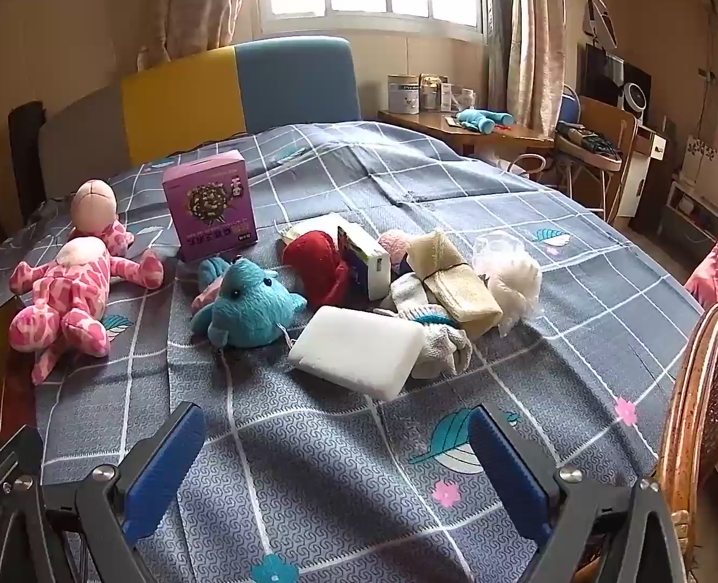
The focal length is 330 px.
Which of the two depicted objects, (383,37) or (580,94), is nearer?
(383,37)

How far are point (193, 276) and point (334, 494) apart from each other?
0.294 meters

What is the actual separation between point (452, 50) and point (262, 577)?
1748 millimetres

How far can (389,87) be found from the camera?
1.131 meters

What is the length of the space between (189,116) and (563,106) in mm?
1793

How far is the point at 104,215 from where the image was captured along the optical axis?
1.070 ft

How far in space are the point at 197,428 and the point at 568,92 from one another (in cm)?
216.9

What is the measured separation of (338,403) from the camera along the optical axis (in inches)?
9.08

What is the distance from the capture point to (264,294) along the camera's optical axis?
254mm

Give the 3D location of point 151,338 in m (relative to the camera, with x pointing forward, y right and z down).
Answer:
(0.274, -0.204, 0.045)

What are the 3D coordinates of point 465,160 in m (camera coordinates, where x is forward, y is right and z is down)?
(0.753, 0.272, -0.332)

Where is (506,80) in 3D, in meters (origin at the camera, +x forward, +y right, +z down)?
(1.302, 0.771, -1.080)

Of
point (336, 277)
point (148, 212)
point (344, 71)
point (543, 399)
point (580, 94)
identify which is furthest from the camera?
point (580, 94)

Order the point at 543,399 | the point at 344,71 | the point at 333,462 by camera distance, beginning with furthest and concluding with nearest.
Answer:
the point at 344,71
the point at 543,399
the point at 333,462

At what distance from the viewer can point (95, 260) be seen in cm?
27.9

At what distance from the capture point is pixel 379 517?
0.150 m

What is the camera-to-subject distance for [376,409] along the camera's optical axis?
226 mm

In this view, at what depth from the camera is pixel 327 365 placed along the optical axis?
0.737 feet

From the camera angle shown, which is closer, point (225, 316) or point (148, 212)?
point (225, 316)

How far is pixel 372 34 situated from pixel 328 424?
1443mm

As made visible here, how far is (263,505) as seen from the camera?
0.534 feet

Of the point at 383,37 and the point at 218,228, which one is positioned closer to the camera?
the point at 218,228

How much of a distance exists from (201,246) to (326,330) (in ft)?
0.775
